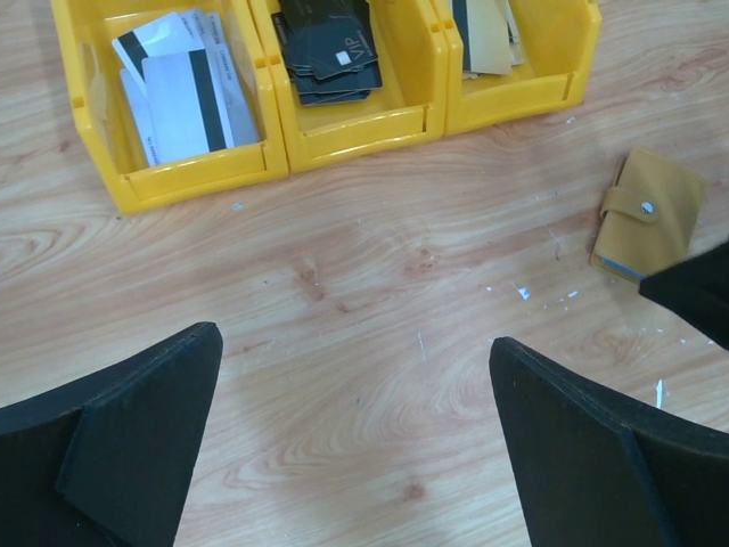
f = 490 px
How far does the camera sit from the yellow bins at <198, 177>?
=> about 331 millimeters
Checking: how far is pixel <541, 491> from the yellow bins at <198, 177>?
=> about 292 millimeters
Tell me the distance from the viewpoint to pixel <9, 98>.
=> about 356 millimeters
